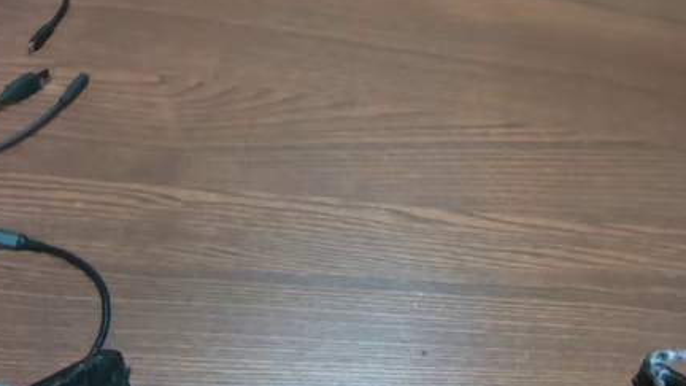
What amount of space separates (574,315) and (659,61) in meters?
0.44

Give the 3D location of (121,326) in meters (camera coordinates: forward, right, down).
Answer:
(0.362, -0.150, 0.091)

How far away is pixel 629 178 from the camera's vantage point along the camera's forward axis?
1.758 feet

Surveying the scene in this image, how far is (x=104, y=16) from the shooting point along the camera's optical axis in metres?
0.52

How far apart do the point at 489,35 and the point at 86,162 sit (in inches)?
18.33

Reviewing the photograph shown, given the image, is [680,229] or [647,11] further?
[647,11]

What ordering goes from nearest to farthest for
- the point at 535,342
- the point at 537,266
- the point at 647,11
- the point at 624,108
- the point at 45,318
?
the point at 45,318 < the point at 535,342 < the point at 537,266 < the point at 624,108 < the point at 647,11

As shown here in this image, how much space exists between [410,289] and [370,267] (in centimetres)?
3.7

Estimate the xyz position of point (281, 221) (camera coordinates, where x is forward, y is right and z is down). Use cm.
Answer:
(42.9, -4.9, 2.4)

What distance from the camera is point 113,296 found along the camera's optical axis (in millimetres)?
373

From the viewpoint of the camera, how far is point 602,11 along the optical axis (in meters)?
0.71

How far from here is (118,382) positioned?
9.5 cm

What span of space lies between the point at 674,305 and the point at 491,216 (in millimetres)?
190

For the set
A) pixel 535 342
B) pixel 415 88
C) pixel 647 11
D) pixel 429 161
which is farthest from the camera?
pixel 647 11

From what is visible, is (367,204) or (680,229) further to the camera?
(680,229)

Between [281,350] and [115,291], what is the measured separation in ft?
0.41

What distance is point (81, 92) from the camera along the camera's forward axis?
0.47m

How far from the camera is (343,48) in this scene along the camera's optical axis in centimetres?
56.2

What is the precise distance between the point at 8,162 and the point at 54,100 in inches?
2.68

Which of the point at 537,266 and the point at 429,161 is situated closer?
the point at 537,266

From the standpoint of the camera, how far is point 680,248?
0.49 meters

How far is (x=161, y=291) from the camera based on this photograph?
38.0 cm

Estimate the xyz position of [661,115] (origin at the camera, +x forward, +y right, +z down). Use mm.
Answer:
(607, 395, -97)
